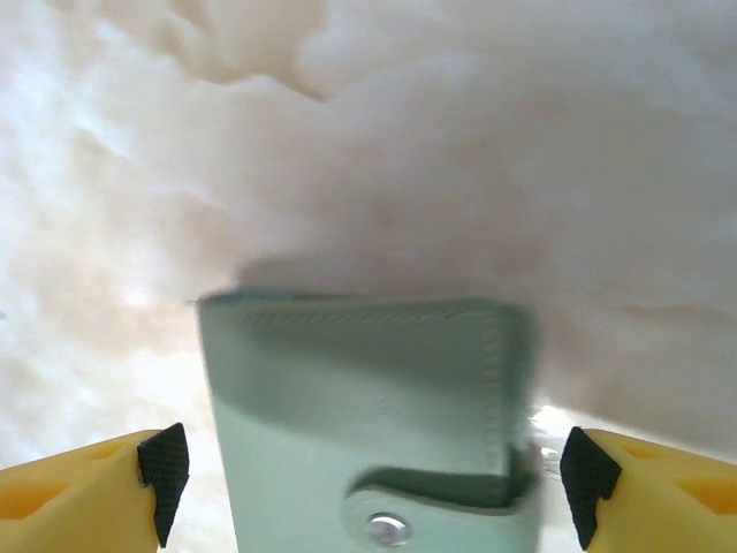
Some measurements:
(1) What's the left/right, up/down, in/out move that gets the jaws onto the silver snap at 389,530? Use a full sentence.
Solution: The fingertips will meet the silver snap at 389,530 after a gripper-frame move of 0.004 meters to the right, 0.018 meters down and 0.005 meters back.
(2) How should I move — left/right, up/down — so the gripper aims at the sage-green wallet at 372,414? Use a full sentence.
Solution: Lining up the fingers on the sage-green wallet at 372,414 means moving them 0.000 meters to the right and 0.008 meters up.
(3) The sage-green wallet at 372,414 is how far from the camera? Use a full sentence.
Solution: In this image, the depth of the sage-green wallet at 372,414 is roughly 0.092 meters.
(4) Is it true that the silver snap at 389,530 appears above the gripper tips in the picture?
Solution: No.
